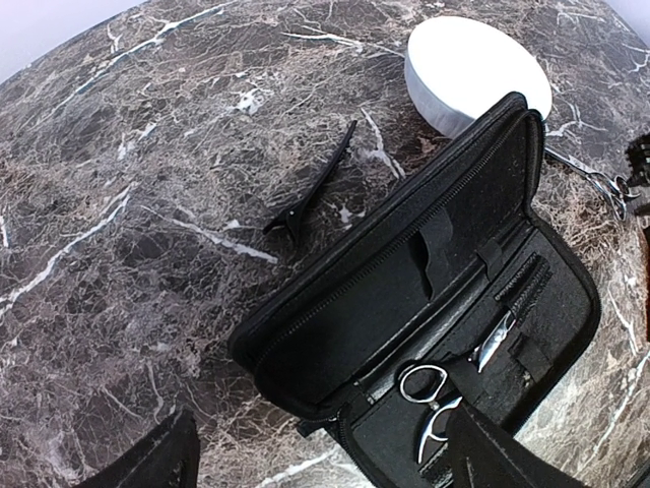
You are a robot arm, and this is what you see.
What is the projected distance from the fingertips to the silver scissors located at (612, 188) along the approach direction (m)? Round it. Digits only. Answer: 0.20
Is the white bowl located at (463, 65) to the gripper's left or to its right? Answer: right
Is the black case located at (407, 292) left or right of the robot hand? Answer: right
left or right of the jaws: the slim black clip located at (289, 219) Answer: left
How far does the hand need to go straight ahead to be even with the black case located at (407, 292) (m)? Round it. Digits only. Answer: 0.10
can u tell if the silver scissors located at (612, 188) is left or right of gripper Answer: right
